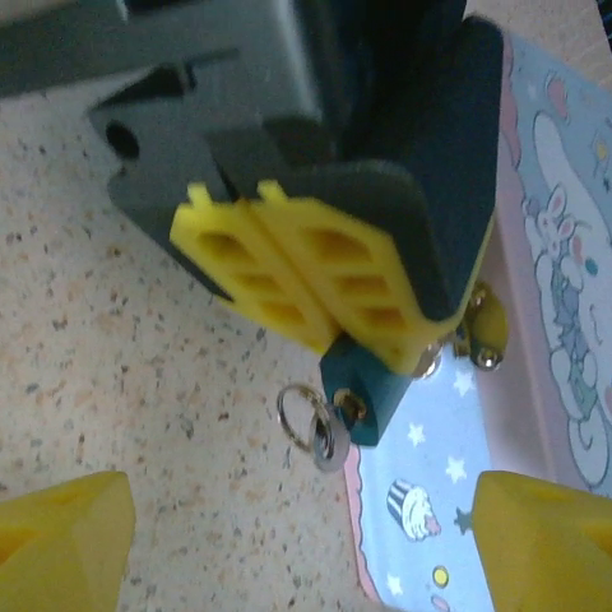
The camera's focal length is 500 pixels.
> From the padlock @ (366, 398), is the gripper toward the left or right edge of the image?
Left
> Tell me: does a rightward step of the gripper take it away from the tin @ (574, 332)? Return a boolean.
False
